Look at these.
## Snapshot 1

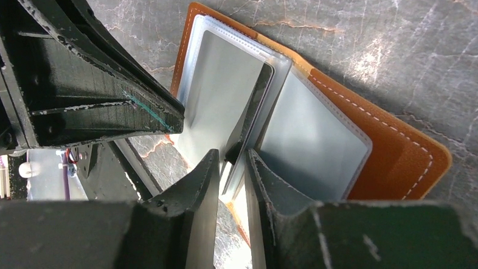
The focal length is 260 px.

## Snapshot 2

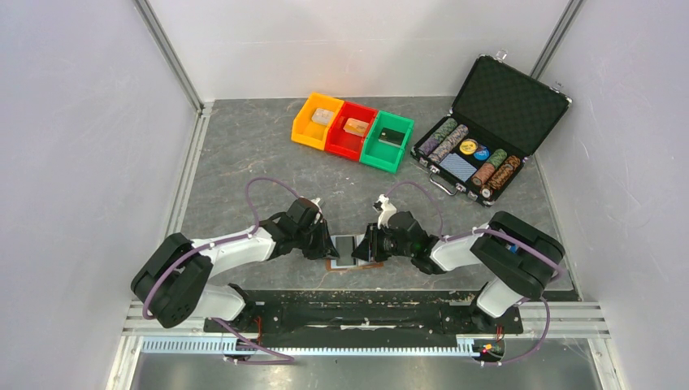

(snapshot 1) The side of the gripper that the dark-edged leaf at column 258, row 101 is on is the right.
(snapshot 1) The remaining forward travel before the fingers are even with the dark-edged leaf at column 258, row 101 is 10 mm.
